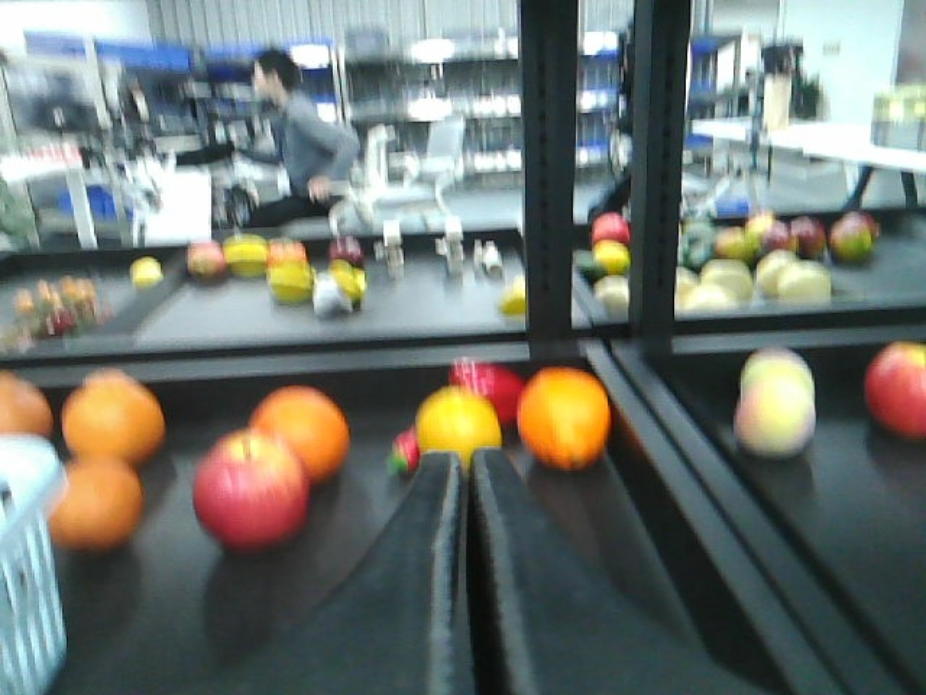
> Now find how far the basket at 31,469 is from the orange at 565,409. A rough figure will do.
approx. 45 centimeters
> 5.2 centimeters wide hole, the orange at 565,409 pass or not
no
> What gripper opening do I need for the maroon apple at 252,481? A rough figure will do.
approx. 10 centimeters
